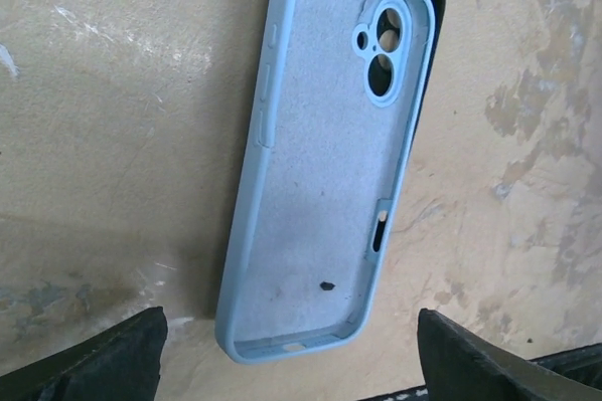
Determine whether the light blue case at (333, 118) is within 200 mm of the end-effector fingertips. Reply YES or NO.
YES
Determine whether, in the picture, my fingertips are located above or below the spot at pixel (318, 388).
above
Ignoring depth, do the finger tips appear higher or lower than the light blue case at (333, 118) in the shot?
lower
